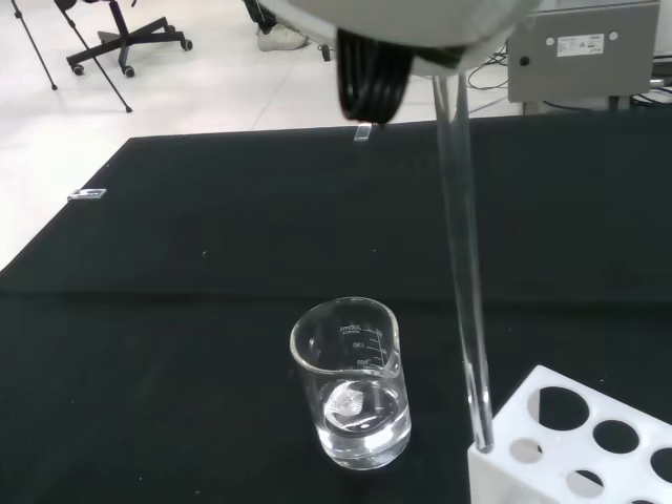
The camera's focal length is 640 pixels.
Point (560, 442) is 8.5 centimeters above the table.
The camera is 37.0 centimeters above the table.
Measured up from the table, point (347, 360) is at 4.5 centimeters.
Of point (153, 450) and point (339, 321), point (339, 321) is higher.
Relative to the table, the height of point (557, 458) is 8.5 centimeters.
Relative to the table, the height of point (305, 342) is 8.3 centimeters.
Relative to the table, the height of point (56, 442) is 0.0 centimeters.
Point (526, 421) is 8.7 centimeters above the table.
